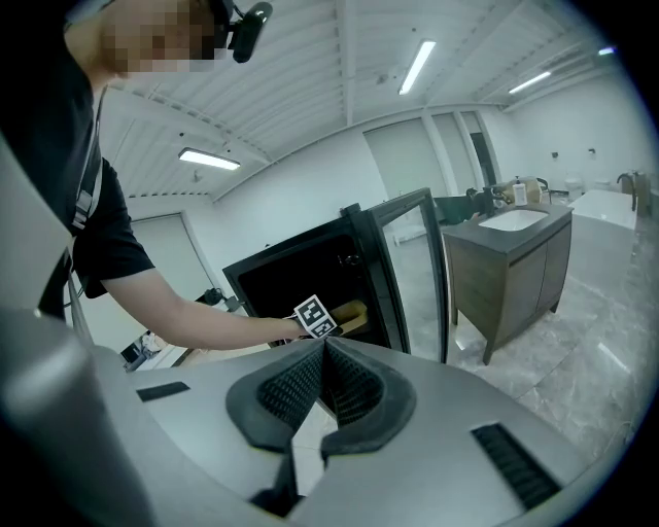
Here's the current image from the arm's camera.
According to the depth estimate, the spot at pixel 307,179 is 11 ft from the camera.
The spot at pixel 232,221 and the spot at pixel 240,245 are 2 ft apart.
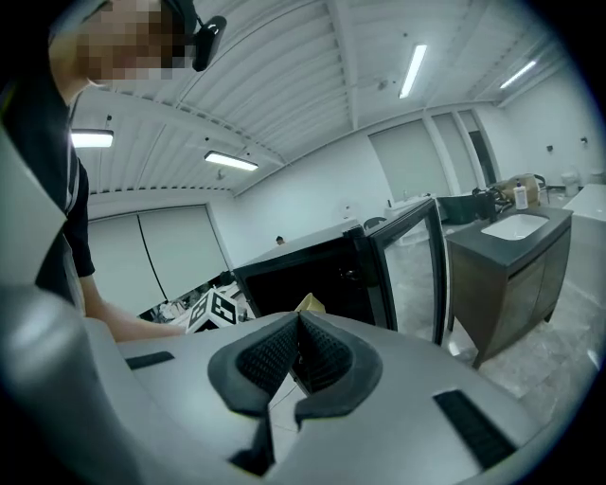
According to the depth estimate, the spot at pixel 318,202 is 11 ft from the camera.
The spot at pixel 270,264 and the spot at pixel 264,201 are 13 ft apart.
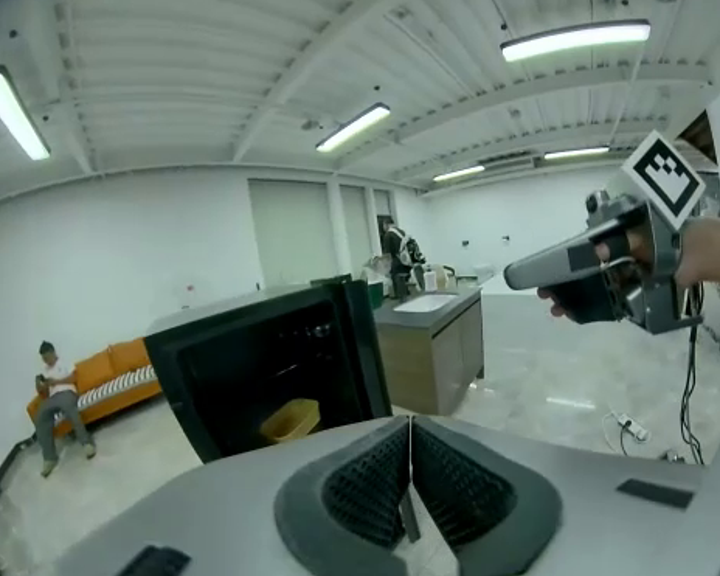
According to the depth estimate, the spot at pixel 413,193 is 19 ft from the camera.
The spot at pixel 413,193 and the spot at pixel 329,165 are 8 ft apart.
